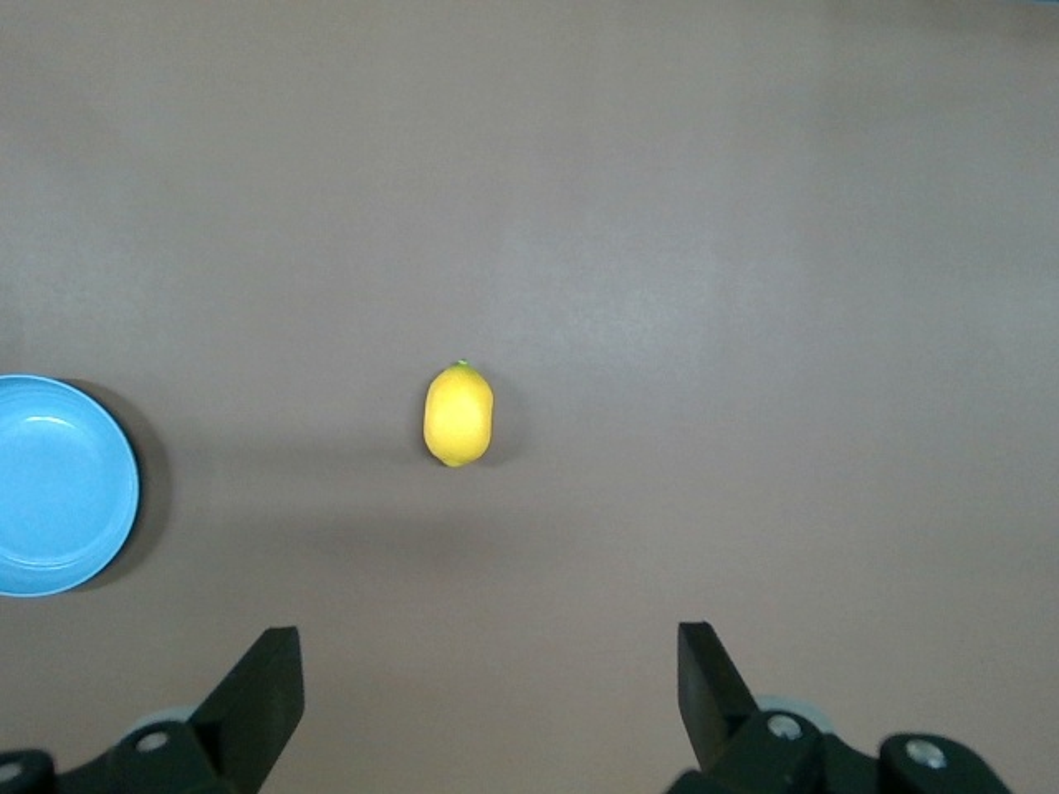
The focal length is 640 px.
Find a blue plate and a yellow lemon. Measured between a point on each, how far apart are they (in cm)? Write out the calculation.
Blue plate: pixel (58, 483), depth ≈ 57.1 cm
Yellow lemon: pixel (459, 416), depth ≈ 53.0 cm
Gap in the image plane ≈ 37.1 cm
Depth gap = 57.1 − 53.0 = 4.1 cm
Straight-line distance = √(gap in the image plane² + depth gap²) = √(37.1² + 4.1²) = 37.3 cm
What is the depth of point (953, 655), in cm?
61.9
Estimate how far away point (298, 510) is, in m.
0.591
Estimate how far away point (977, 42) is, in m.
0.592
